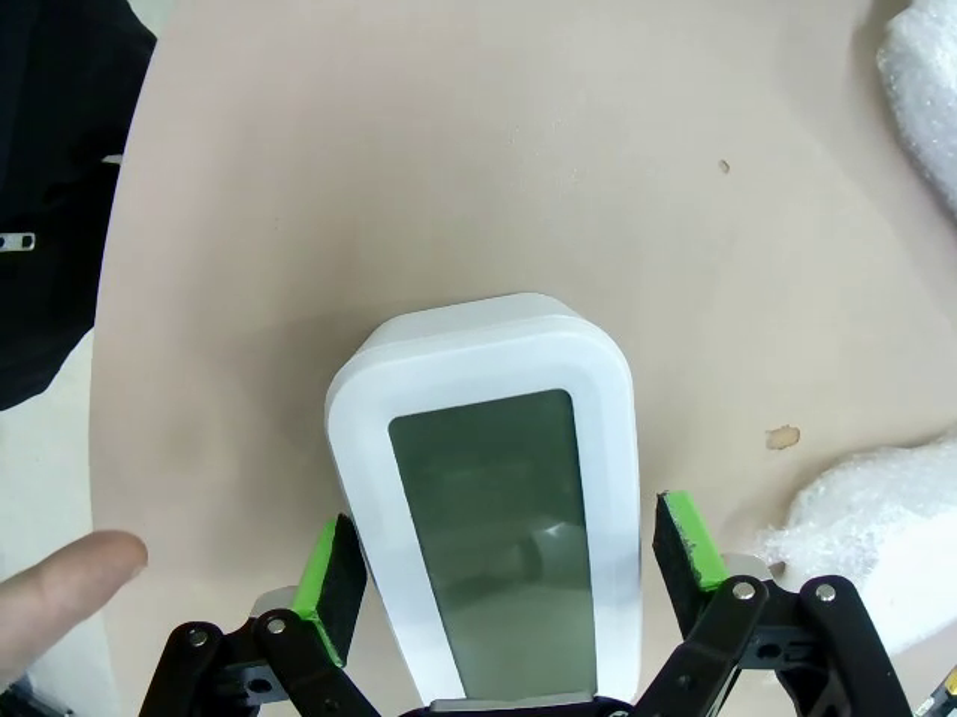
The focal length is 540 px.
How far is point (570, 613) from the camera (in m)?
0.14
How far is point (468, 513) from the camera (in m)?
0.12
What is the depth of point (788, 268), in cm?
15.6
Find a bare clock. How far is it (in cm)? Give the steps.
Pixel: (482, 493)
Edges: (349, 501), (637, 495)
Apparent size = √((637 − 349)² + (501 − 495)²) = 288 px
Real size ≈ 6.8 cm
Distance from the camera = focal length × real size ÷ apparent size = 540 × 6.8 ÷ 288 = 12.8 cm
